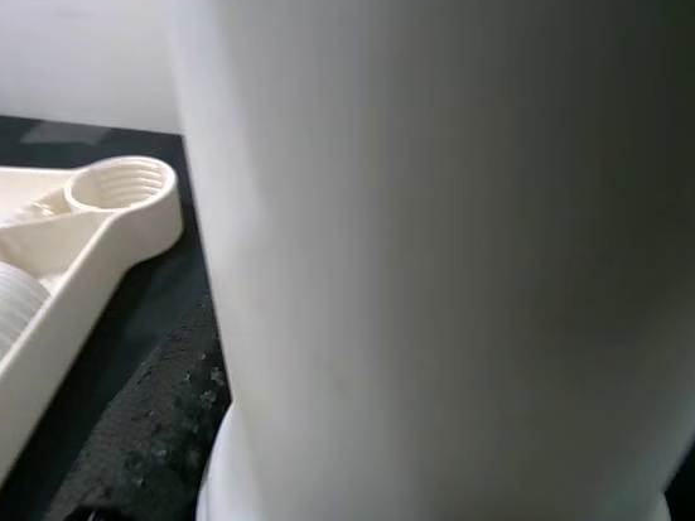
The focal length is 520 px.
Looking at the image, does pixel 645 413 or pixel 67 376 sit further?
pixel 67 376

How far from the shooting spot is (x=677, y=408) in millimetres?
58

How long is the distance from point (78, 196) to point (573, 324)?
0.330m

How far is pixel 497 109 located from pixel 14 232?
1.064 feet

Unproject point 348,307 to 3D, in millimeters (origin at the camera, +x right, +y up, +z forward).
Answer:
(0, -5, 51)

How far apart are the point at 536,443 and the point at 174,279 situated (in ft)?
0.873

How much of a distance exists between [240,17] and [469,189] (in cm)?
3.9

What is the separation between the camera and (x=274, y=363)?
0.201 feet

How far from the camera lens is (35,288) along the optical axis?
24.5 cm

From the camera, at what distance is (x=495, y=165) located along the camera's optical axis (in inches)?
1.66

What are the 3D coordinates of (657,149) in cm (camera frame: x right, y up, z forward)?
(2.6, 0.9, 4.1)

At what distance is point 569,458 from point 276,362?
0.034m

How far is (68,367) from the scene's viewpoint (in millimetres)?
234

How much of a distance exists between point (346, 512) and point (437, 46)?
2.13 inches

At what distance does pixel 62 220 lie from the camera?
11.36 inches

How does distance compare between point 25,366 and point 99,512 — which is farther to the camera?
point 25,366

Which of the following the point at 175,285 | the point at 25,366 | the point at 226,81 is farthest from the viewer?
the point at 175,285

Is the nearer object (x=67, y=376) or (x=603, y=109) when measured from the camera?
(x=603, y=109)

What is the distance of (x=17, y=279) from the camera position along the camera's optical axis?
0.799ft

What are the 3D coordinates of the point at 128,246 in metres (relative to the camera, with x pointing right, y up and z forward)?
(-0.120, 0.008, 0.283)

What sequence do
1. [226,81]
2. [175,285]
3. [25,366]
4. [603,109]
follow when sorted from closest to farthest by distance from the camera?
[603,109] < [226,81] < [25,366] < [175,285]

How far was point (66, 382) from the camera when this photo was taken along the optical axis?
0.240 meters

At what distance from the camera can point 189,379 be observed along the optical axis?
0.069 meters
